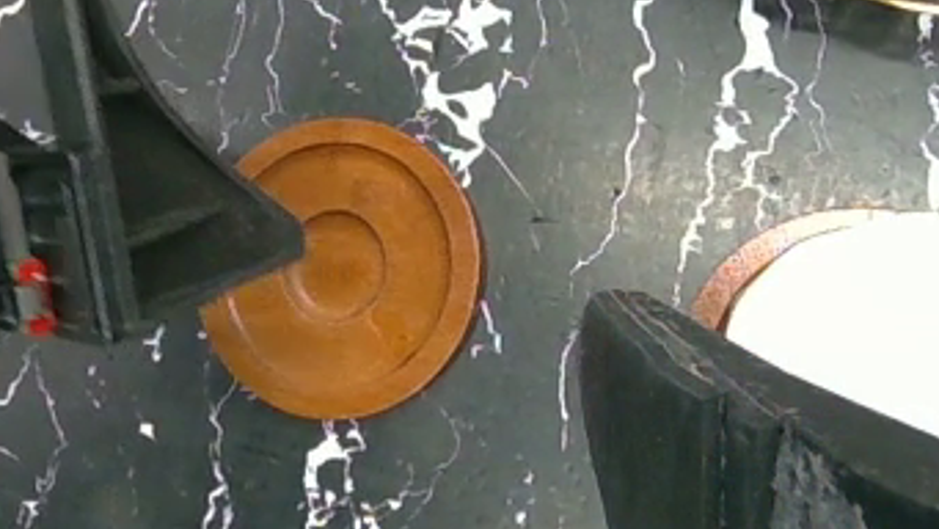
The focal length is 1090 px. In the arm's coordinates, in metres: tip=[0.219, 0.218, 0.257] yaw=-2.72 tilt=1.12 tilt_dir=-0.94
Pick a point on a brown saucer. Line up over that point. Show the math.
Brown saucer: at (345, 334)
Where the gripper would land: (560, 361)
Error right in the picture: about -0.075 m
Error up in the picture: about 0.011 m
Picture right, in the arm's axes = (cos(yaw), sin(yaw)) = (cos(-2.72), sin(-2.72)) = (-0.912, -0.409)
Picture up, in the arm's axes = (-sin(yaw), cos(yaw)) = (0.409, -0.912)
Move = error right * picture right + error up * picture up = -0.075 * (-0.912, -0.409) + 0.011 * (0.409, -0.912) = (0.073, 0.021) m
Target = tip + move = (0.219, 0.218) + (0.073, 0.021) = (0.292, 0.239) m
Distance to move = sqrt(0.073^2 + 0.021^2) = 0.076 m
Lined up already (within 0.02 m)? 0.076 >= 0.02, so no
